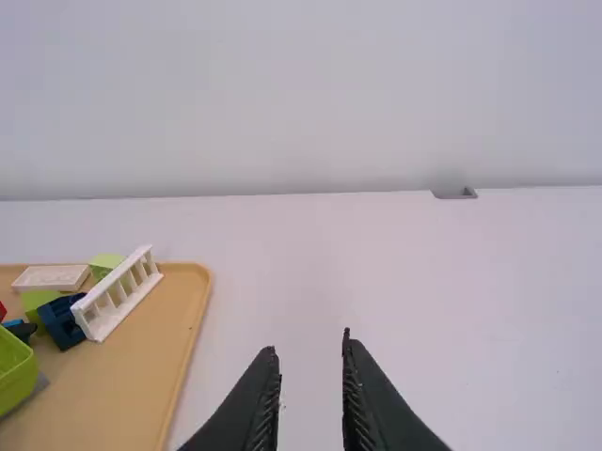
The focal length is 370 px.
**Sideways and up-down adjustment to point the claw at the wooden tray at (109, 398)?
A: right by 15 cm; up by 17 cm
B: left by 15 cm; up by 17 cm
C: right by 15 cm; down by 17 cm
D: left by 15 cm; down by 17 cm**
D

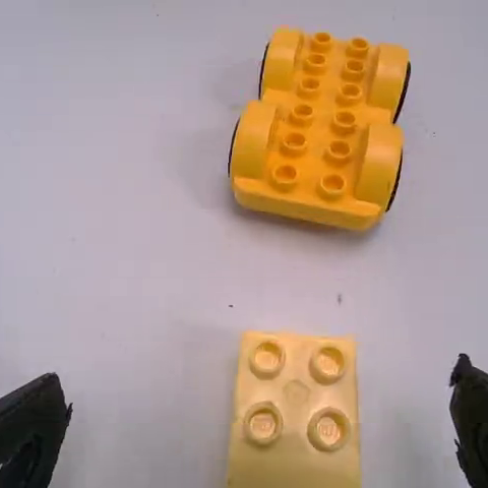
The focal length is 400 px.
**Sideways and up-down adjustment to point the claw at the small rectangular yellow plastic block at (294, 436)? No need to be exact.**
right by 1 cm; down by 1 cm

